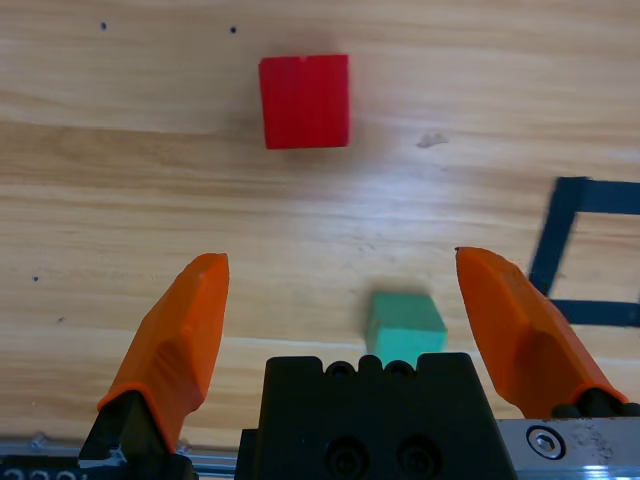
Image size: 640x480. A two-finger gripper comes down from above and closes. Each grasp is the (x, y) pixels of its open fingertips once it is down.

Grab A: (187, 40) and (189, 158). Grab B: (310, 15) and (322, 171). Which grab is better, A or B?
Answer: B

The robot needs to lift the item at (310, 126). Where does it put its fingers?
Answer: [[248, 103], [366, 95]]

